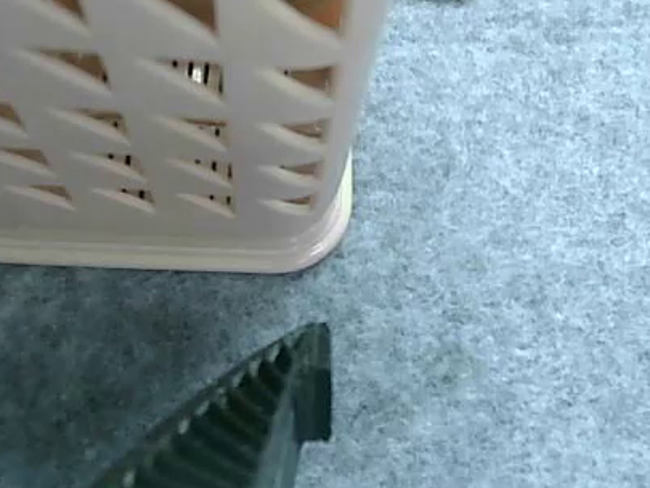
Find the distance between the basket at (103,34) and the camera.
Options: 6.4 cm | 9.6 cm | 4.3 cm
Answer: 9.6 cm
Quick one: depth of point (164,400)?
Options: 29.5 cm | 16.8 cm
Answer: 16.8 cm
Which would the camera see as farther away: point (182,424) or point (308,130)?
Options: point (182,424) | point (308,130)
Answer: point (308,130)
Quick sanity check: point (432,223) more than 9 cm out from the camera?
Options: No | Yes
Answer: Yes
what is distance between point (432,223) and point (398,135)
Options: 0.3 cm | 0.7 cm | 2.7 cm | 1.3 cm
Answer: 2.7 cm
